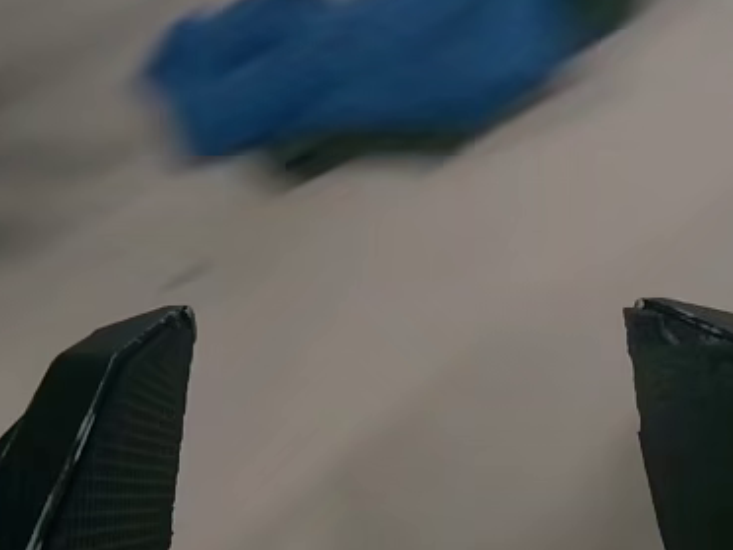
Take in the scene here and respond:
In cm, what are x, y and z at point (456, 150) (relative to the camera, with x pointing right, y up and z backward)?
(3.0, 4.2, -26.4)

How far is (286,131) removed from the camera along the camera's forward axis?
271 millimetres

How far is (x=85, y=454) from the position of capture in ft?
0.21

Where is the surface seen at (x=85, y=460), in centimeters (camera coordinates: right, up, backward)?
(-2.4, -1.6, -6.5)

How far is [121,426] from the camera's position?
7.4 centimetres

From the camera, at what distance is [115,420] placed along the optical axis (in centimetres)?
7.2

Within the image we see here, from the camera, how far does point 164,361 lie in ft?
0.29

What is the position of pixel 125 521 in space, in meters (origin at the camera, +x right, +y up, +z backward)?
(-0.023, -0.023, -0.073)

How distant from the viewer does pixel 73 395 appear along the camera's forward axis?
7.1cm

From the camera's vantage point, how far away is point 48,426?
0.221 feet

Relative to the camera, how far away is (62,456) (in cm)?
6.4

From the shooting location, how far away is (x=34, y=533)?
0.06 m
